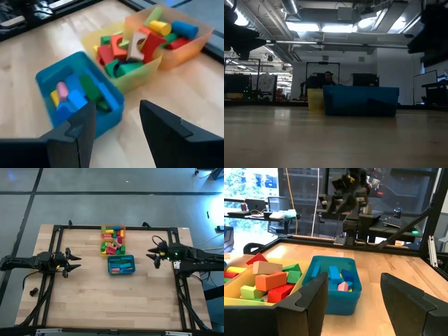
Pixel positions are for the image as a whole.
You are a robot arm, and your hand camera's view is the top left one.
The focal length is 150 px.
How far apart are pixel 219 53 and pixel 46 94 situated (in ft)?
1.369

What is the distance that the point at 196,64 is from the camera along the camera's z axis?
375 mm

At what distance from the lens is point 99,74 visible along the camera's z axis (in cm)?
32.2

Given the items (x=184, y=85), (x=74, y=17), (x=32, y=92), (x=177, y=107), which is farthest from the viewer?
(x=74, y=17)

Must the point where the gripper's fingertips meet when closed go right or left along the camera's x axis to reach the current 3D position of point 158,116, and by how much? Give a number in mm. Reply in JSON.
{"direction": "right", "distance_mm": 20}

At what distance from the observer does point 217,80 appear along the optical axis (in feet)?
1.115

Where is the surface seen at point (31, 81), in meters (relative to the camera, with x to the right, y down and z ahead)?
(-0.230, -0.009, 0.419)

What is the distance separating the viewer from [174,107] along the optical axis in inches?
12.37

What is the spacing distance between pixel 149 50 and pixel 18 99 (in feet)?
1.156

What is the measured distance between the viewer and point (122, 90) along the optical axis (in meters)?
0.326

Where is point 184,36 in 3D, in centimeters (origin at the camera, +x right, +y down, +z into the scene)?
(17.9, -11.8, 38.7)

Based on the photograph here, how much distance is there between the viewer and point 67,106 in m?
0.304

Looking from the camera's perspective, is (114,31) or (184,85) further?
(114,31)

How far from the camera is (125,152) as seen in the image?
272mm

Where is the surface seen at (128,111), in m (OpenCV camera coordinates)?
(0.034, 0.058, 0.322)

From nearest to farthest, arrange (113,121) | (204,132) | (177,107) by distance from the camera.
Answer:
(204,132), (113,121), (177,107)

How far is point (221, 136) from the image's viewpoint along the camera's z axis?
270 millimetres

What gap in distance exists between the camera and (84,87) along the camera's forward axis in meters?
0.330

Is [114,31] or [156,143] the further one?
[114,31]

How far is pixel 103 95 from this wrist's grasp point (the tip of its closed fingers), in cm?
19.8

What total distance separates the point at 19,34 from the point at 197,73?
653 mm

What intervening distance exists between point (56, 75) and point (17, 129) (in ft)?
0.490

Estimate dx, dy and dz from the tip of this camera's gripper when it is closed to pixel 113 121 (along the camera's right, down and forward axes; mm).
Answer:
(-1, 49, 171)

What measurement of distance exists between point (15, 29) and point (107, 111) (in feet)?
1.815

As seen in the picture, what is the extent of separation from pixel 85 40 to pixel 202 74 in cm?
29.5

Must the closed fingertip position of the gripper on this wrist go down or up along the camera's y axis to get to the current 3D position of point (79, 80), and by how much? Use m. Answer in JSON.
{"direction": "up", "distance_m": 0.027}
